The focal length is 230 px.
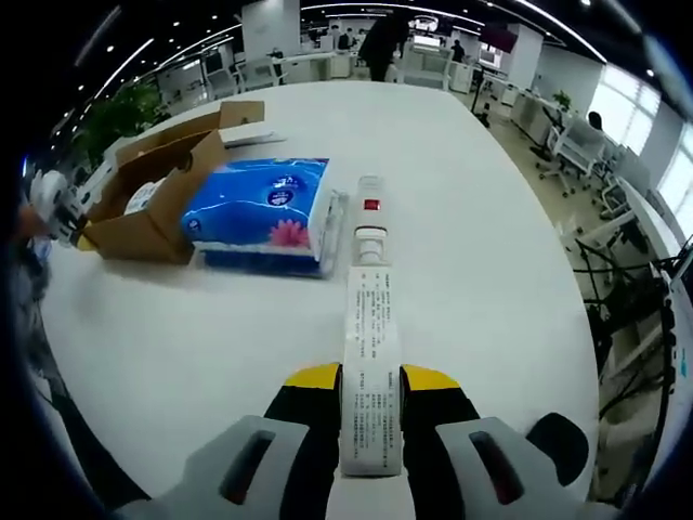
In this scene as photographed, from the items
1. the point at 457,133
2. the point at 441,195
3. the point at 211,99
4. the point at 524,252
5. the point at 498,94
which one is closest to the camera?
the point at 524,252

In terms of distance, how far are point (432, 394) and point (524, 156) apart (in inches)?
128.19

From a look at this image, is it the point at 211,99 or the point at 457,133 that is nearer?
the point at 457,133

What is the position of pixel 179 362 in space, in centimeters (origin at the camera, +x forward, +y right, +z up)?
(14.7, -17.2, -9.2)

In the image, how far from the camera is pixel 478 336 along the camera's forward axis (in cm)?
17.4

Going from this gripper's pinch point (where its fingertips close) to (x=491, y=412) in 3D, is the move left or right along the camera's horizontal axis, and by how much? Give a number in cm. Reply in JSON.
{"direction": "right", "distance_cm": 9.2}

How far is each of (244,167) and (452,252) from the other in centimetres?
22.9

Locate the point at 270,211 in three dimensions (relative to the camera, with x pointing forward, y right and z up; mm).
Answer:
(162, -71, 40)

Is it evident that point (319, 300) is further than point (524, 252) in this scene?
No

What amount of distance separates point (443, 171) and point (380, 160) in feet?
0.314

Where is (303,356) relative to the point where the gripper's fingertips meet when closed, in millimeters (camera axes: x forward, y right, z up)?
(36, -58, -17)

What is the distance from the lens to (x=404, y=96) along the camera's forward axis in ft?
1.845

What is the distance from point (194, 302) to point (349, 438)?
197 millimetres

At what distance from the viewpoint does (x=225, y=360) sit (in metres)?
0.155

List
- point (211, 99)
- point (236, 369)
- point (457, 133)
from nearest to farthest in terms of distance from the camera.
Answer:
point (236, 369), point (457, 133), point (211, 99)

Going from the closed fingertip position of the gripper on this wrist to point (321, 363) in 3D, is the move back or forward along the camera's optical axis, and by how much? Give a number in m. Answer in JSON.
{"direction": "forward", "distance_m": 0.034}

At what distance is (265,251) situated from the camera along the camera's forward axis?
0.188 m

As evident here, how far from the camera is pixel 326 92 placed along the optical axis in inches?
22.66

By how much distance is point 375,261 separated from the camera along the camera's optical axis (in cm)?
17.6

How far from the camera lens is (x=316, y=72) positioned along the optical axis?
2.284m

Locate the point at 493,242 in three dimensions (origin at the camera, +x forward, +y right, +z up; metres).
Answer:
(0.235, 0.150, 0.026)

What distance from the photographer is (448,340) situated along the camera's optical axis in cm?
17.3

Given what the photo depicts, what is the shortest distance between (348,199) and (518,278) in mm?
214

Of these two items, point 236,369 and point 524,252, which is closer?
point 236,369

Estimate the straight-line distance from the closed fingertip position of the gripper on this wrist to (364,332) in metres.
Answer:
0.030

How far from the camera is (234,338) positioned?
0.167 metres

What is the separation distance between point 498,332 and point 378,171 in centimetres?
24.8
